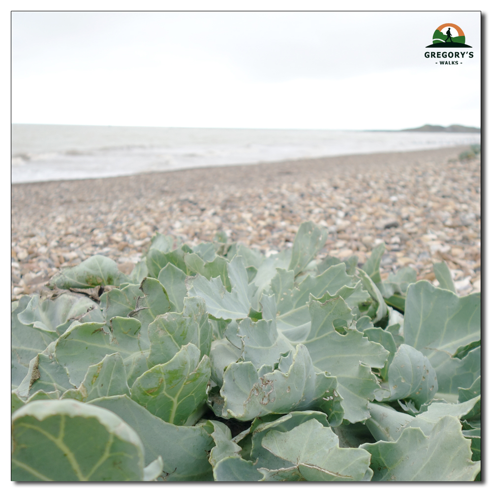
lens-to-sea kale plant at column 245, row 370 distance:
78 centimetres
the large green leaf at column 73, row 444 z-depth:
64 centimetres
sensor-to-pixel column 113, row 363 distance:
74 centimetres
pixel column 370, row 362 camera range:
84 centimetres
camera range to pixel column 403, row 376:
87 centimetres
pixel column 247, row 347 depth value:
82 centimetres
